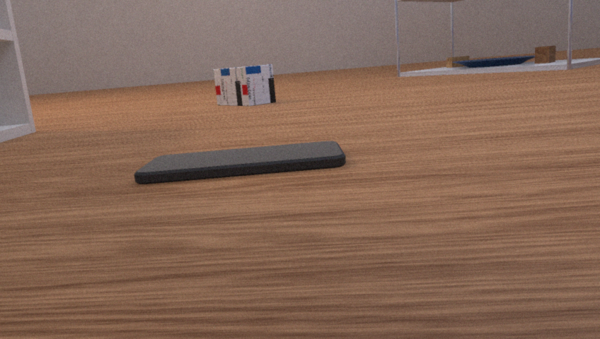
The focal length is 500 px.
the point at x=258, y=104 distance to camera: 94 centimeters
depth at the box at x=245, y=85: 92 centimeters
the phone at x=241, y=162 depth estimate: 34 centimeters
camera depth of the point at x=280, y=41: 366 centimeters
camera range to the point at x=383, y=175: 30 centimeters
